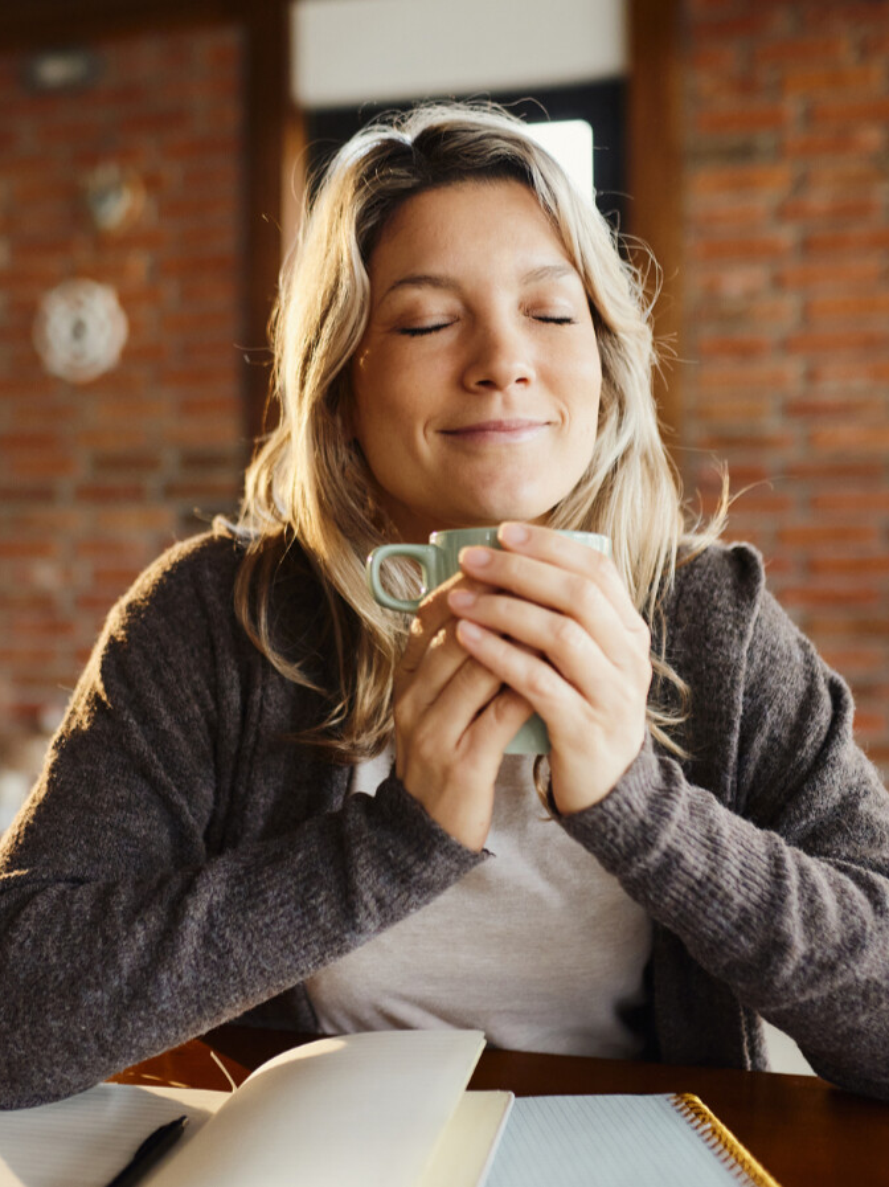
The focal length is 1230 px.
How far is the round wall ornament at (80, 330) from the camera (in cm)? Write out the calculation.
Edge pixels: (80, 278), (80, 384)
True span ≈ 33.0 cm
Span in pixels = 384 - 278 = 106 px
Depth = focal length × true span / span in pixels = 1230 × 33.0 / 106 = 382.9 cm
